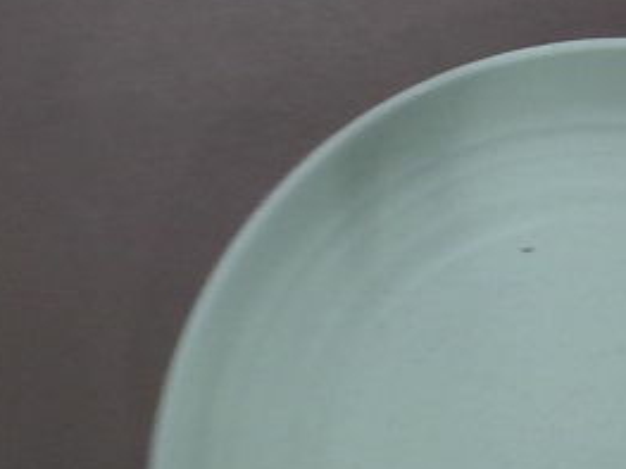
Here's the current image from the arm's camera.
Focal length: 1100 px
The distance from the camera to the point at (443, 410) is 11 in.
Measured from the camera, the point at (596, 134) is 11 in away.
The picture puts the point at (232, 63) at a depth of 11 in.
